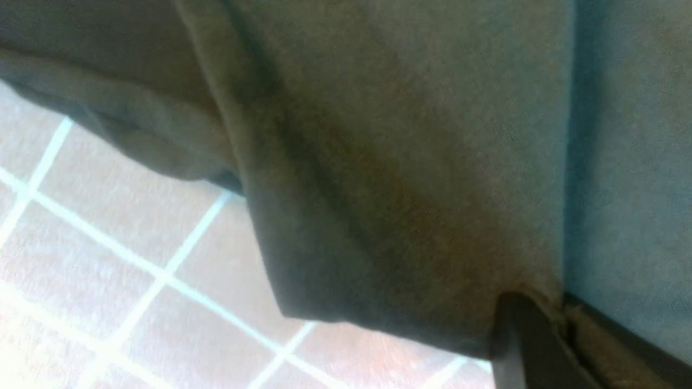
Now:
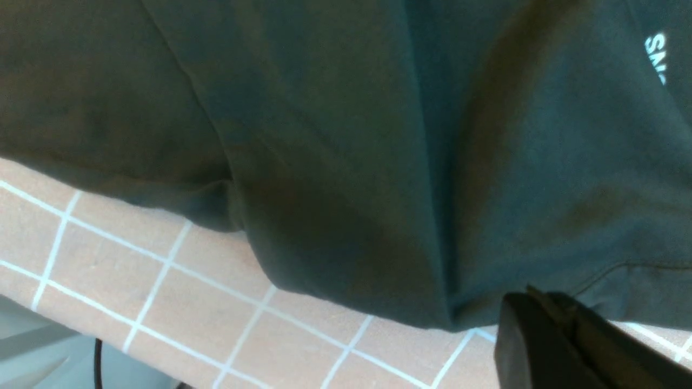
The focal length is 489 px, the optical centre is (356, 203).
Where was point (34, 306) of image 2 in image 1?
out of view
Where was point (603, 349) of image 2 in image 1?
on the gripper
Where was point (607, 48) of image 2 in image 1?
out of view
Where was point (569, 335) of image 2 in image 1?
on the gripper
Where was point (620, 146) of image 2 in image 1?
out of view
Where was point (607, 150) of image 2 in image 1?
out of view
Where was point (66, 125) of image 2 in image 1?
out of view
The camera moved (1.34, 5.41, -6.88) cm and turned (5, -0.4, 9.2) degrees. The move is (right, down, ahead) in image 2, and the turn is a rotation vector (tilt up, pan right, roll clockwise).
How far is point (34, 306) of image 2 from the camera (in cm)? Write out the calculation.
In image 1: out of view, so can't triangulate
Depth by eye ≈ 23.6 cm
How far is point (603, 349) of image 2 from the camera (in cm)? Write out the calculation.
In image 1: it moves with the camera, so can't triangulate
Depth by eye ≈ 8.8 cm
